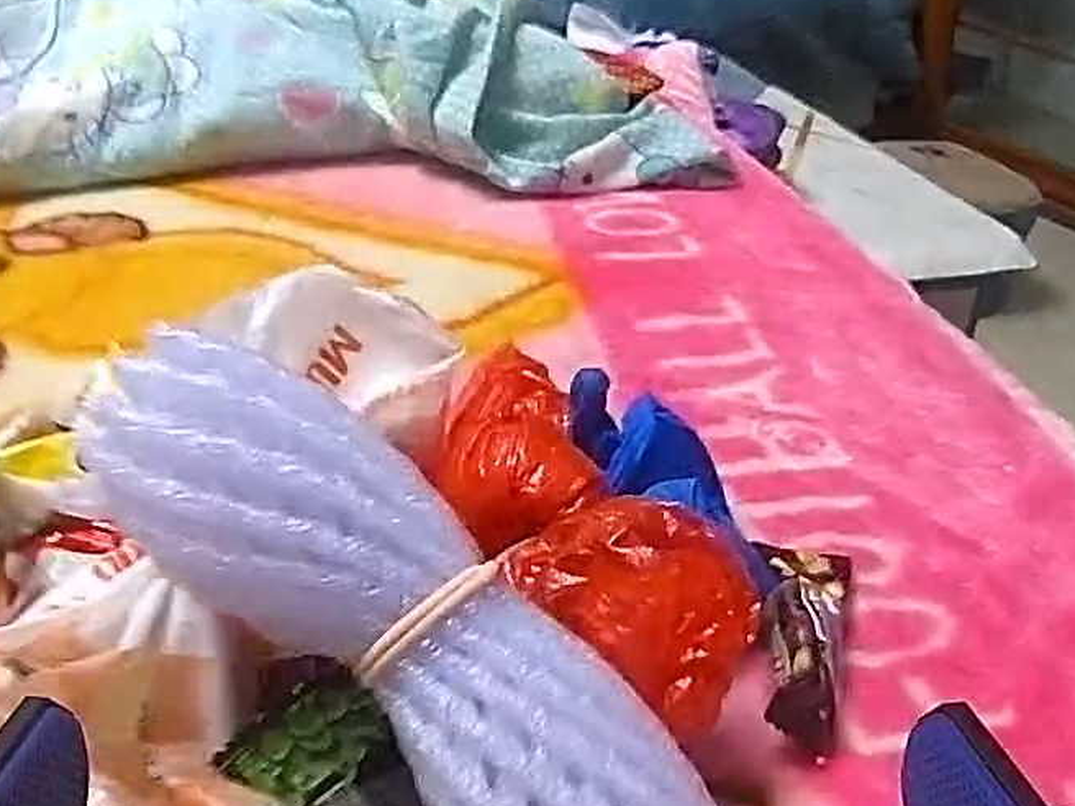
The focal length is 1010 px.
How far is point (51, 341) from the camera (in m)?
0.384
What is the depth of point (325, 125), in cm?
53.5
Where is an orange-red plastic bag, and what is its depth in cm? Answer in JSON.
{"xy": [646, 584], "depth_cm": 20.0}
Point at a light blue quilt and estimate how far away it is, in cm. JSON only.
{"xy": [281, 51], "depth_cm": 53.7}
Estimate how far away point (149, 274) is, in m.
0.434
